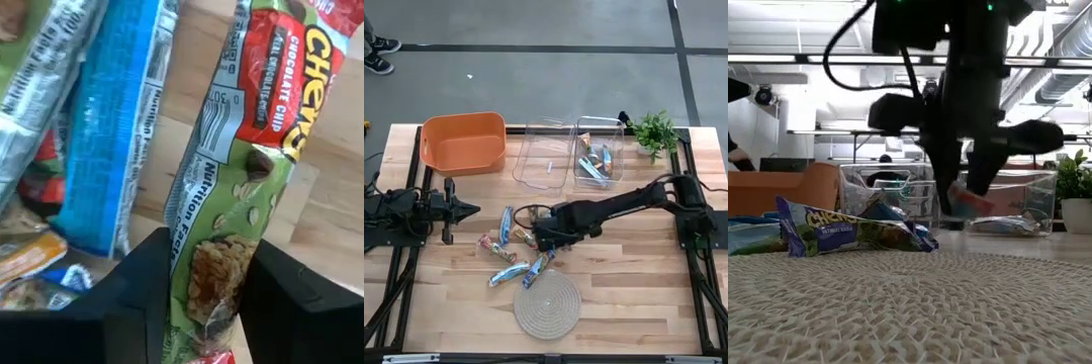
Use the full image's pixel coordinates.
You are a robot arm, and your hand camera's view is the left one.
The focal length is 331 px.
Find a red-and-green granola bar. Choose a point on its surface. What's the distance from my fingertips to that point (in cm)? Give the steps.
Where the fingertips would meet: at (200, 238), depth ≈ 10.9 cm
Red-and-green granola bar: at (244, 152), depth ≈ 8.3 cm
Ahead = object depth - fingertip depth = 8.3 - 10.9 = -2.6 cm
Right of the fingertips ≈ 0.9 cm
Down from the fingertips ≈ -2.6 cm
Straight-line distance = √(ahead² + right² + down²) = √((-2.6)² + 0.9² + (-2.6)²) = 3.8 cm
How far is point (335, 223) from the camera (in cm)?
14.2
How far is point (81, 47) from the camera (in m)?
0.106
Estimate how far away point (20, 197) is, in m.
0.130
